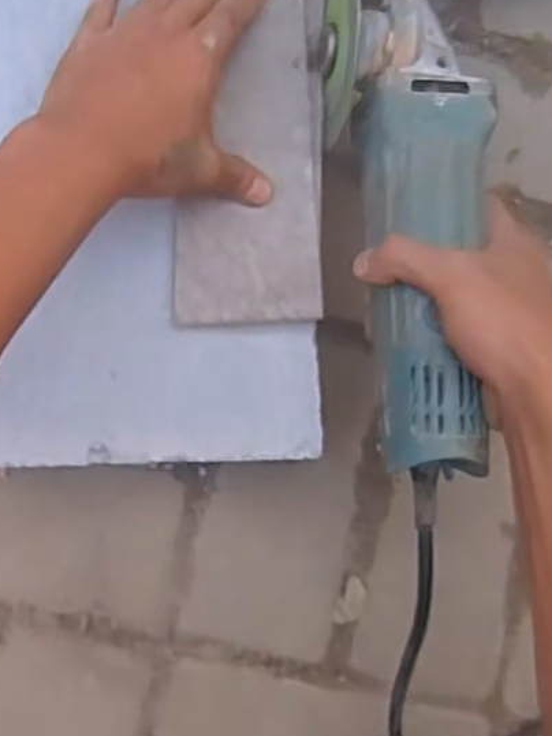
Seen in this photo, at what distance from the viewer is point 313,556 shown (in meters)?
0.564

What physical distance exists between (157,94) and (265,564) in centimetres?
30.4

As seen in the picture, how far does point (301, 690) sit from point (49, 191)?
14.23 inches

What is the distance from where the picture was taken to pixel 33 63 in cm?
46.1

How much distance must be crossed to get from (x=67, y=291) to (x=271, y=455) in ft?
0.472

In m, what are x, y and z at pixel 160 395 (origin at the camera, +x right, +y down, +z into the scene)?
(-0.064, 0.014, 0.474)

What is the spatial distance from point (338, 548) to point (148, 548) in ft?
0.392

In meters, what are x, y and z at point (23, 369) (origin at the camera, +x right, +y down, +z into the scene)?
(-0.138, 0.000, 0.462)

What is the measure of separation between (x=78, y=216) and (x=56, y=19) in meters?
0.174

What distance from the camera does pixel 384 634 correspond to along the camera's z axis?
0.568 m

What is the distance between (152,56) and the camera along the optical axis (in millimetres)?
401

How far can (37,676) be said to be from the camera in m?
0.535

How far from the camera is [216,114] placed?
1.540 feet

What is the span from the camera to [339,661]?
22.36 inches

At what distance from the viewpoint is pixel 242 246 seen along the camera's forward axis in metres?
0.470

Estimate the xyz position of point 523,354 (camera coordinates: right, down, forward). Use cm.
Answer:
(10.7, -0.7, 40.1)

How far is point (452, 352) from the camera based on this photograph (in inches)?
16.94

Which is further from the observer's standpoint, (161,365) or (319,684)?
(319,684)

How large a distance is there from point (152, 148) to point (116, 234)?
0.087 meters
